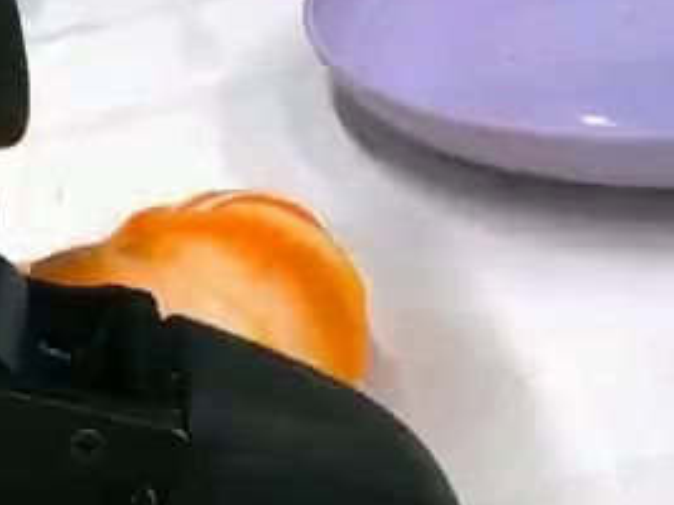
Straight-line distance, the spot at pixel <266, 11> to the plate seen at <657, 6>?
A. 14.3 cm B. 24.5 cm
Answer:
A
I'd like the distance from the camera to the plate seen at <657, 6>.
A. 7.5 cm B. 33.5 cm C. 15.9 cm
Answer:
B
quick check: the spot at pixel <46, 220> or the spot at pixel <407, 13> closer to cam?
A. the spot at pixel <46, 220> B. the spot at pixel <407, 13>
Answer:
A
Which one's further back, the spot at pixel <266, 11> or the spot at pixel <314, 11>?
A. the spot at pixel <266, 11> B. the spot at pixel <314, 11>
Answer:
A
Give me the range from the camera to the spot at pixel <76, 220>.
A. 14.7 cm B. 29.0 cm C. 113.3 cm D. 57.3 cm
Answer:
B
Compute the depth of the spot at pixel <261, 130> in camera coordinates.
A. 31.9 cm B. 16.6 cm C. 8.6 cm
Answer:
A
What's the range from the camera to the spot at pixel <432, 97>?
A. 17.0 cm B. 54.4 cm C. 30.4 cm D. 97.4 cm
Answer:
C
